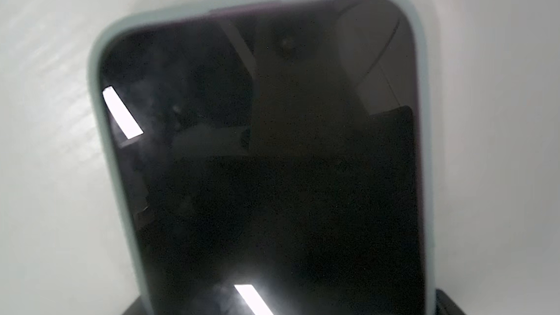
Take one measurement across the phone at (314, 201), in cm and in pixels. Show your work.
Real size ≈ 7.3 cm
Endpoints: (124, 213), (424, 195)
Size in pixels = √((424 − 124)² + (213 − 195)²) = 301 px
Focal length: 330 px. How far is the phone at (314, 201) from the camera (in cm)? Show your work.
Depth = focal length × real size ÷ size in pixels = 330 × 7.3 ÷ 301 = 8.0 cm
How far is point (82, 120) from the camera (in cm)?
8.0
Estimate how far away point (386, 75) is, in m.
0.073
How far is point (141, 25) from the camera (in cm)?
7.4
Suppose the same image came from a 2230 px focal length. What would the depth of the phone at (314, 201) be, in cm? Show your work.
Depth = focal length × real size ÷ size in pixels = 2230 × 7.3 ÷ 301 = 54.1 cm
